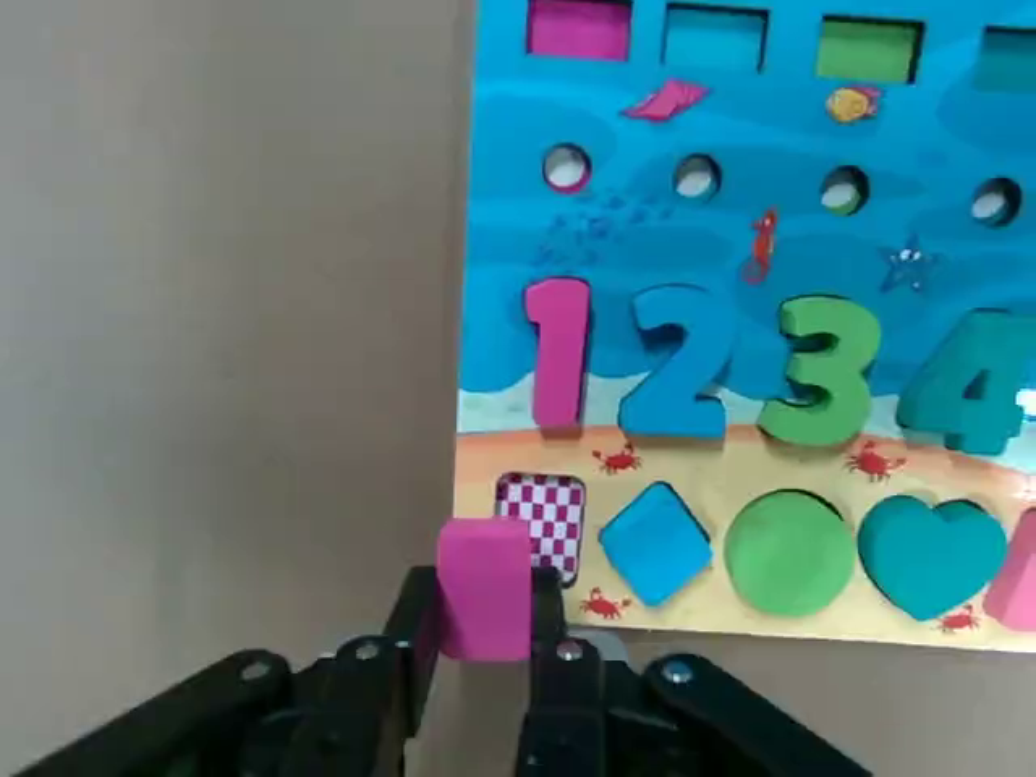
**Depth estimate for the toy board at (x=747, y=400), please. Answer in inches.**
The camera is 6.4 in from the toy board at (x=747, y=400).

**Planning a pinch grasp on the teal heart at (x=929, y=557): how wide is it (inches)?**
That'd be about 1.4 in.

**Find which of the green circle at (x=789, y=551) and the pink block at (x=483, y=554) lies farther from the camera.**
The green circle is further away.

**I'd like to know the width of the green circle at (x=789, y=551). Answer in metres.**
Maybe 0.034 m.

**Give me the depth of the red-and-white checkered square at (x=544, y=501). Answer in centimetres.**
16.8 cm, roughly.

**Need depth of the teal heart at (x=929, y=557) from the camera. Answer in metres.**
0.166 m.

